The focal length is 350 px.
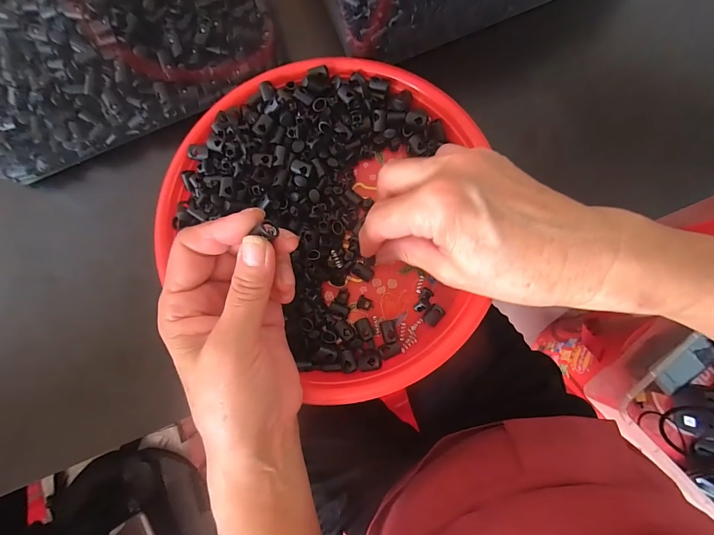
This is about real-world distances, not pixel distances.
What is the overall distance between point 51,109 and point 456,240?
0.318 metres

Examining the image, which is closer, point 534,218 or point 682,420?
point 534,218

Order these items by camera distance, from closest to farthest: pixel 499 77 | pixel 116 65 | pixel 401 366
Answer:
1. pixel 401 366
2. pixel 116 65
3. pixel 499 77

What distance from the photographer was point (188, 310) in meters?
0.178

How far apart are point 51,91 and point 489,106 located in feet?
1.226

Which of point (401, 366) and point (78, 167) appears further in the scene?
point (78, 167)

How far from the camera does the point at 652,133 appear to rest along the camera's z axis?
27.9cm

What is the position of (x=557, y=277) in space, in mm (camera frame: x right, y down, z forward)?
(90, 4, 158)

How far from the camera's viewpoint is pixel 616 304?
0.159 m

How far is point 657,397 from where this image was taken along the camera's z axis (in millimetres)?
591

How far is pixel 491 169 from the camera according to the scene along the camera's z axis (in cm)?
16.6

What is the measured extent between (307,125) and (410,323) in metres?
0.162

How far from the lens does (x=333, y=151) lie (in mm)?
258

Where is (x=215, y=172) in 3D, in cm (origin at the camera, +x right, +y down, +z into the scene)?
(-10.2, -6.9, 25.3)

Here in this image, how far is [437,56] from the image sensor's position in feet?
1.084

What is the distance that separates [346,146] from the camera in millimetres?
263

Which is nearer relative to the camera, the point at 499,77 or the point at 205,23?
the point at 205,23

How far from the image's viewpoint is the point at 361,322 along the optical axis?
247 mm

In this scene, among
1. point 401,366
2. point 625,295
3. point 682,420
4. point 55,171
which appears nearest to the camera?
point 625,295

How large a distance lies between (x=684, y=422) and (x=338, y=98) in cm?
71.4

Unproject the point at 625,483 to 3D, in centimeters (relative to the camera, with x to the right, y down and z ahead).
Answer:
(21.7, 17.5, 28.2)

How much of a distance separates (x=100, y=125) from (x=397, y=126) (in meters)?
0.230
